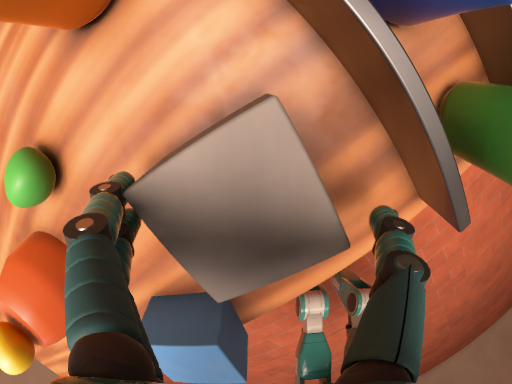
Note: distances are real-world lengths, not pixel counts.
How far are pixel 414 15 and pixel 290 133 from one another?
0.328 feet

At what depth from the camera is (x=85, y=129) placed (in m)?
0.143

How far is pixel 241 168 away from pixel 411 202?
15.1 centimetres

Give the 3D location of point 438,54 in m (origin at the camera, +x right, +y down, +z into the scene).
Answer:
(0.131, -0.099, 0.118)

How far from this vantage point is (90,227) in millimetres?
66

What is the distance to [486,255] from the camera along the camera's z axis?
4.145ft

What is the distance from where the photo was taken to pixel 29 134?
0.463 feet

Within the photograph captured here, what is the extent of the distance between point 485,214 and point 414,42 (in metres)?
1.769

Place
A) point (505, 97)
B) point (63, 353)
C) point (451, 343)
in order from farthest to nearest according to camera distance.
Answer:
1. point (451, 343)
2. point (63, 353)
3. point (505, 97)

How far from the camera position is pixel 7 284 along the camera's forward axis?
0.121 metres

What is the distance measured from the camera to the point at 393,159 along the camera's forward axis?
15.2 cm

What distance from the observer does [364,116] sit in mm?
141

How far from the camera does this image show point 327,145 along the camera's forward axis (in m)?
0.149

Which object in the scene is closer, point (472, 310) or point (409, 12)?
point (409, 12)

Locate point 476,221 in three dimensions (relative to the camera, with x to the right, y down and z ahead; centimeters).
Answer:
(146.9, 19.7, 112.3)

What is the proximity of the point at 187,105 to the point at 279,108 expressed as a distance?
79mm

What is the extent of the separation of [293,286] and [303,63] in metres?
0.176

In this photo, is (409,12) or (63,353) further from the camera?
(63,353)

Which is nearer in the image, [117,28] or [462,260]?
[117,28]

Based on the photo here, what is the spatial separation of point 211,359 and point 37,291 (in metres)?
0.164

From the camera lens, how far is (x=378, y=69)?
0.091 metres

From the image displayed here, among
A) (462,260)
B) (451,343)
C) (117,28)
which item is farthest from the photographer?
(451,343)

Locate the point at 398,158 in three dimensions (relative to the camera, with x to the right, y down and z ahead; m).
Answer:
(0.103, -0.024, 0.152)
